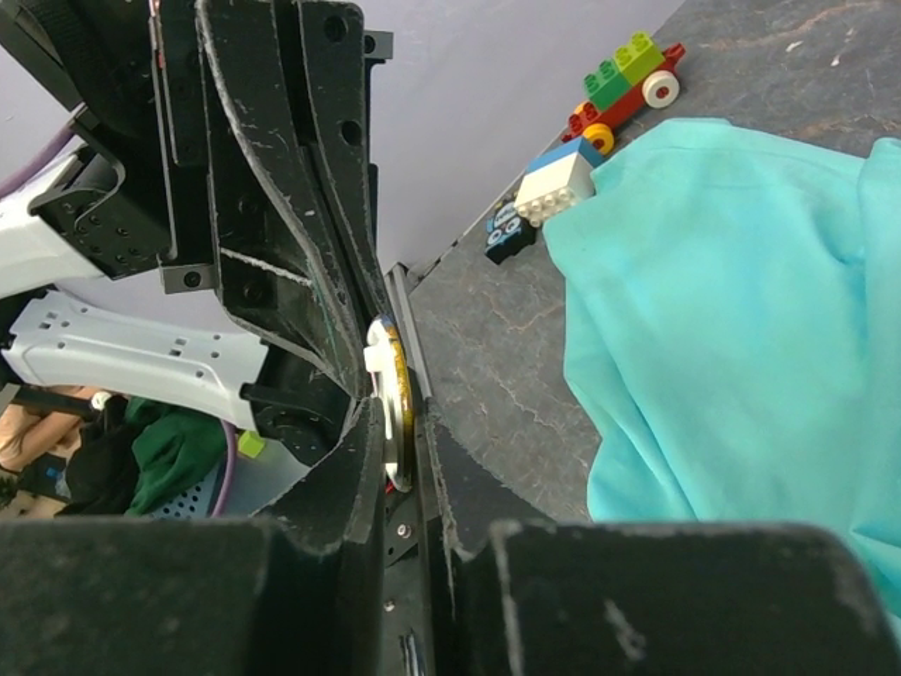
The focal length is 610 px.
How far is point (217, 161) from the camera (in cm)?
19.3
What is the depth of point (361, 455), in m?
0.104
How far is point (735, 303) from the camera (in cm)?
33.3
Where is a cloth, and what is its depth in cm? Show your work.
Pixel: (178, 447)
Edges: (135, 456), (224, 456)
Apparent size = 224 - 135 = 89 px
True size ≈ 10.8 cm
Depth = focal length × true size / apparent size = 610 × 10.8 / 89 = 74.0 cm
